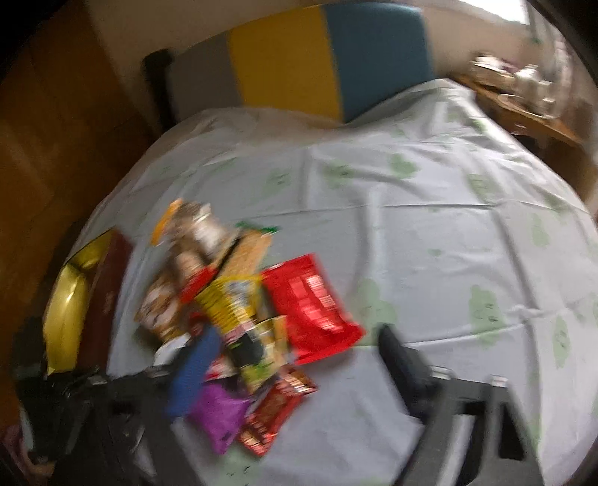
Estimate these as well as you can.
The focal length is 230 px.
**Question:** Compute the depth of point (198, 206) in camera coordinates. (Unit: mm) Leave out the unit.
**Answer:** 266

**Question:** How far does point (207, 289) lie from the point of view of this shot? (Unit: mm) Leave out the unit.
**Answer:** 208

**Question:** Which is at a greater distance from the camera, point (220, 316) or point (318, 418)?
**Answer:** point (220, 316)

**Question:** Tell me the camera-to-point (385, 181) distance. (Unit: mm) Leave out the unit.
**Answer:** 290

